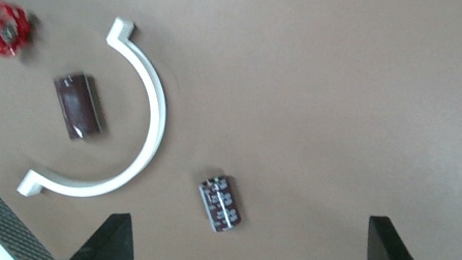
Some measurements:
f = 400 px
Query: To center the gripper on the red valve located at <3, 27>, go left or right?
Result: left
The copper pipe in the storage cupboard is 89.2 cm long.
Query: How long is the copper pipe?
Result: The copper pipe is 89.2 cm long.
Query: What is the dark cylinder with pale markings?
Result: It looks like an electrolytic capacitor.
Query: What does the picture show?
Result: A gripper's view of a brownish-grey surface with a white curved piece, two small dark cylinders and part of a red object at the edge.
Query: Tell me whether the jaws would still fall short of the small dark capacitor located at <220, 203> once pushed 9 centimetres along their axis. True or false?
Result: true
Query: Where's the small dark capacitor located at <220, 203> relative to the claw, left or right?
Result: left
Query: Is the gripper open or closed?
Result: Open
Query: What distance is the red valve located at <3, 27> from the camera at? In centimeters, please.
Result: ~36.7 centimetres
